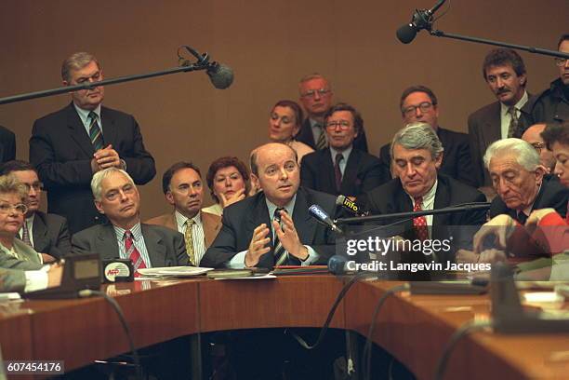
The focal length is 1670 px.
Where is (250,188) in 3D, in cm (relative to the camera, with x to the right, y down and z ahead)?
(-21, -1, 1031)

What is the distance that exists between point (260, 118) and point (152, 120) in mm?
835

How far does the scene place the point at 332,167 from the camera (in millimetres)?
9772

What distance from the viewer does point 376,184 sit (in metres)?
9.62

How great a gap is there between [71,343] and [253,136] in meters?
7.80

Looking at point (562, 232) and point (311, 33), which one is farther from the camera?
point (311, 33)

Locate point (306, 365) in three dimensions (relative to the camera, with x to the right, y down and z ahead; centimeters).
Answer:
(9, 76, 723)

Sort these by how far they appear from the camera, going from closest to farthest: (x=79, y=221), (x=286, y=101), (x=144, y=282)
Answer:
(x=144, y=282)
(x=79, y=221)
(x=286, y=101)

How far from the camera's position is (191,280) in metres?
6.34

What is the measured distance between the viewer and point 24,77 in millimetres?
12446

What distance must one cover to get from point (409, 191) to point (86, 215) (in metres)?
2.25

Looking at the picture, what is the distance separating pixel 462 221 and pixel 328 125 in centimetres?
291

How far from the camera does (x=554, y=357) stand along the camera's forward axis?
3012mm

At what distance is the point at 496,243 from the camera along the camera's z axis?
5.26 meters

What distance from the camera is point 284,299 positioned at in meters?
6.34

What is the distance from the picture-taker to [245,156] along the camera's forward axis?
1239cm

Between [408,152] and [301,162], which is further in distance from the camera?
[301,162]

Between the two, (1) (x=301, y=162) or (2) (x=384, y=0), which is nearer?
(1) (x=301, y=162)

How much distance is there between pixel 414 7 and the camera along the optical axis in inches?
477

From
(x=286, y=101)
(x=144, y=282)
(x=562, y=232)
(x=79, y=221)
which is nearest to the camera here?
(x=562, y=232)

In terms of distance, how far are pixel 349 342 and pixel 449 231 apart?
3.50 feet

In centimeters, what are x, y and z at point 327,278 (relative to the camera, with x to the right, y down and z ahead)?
(16, 33, 629)

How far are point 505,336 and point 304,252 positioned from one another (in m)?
3.78
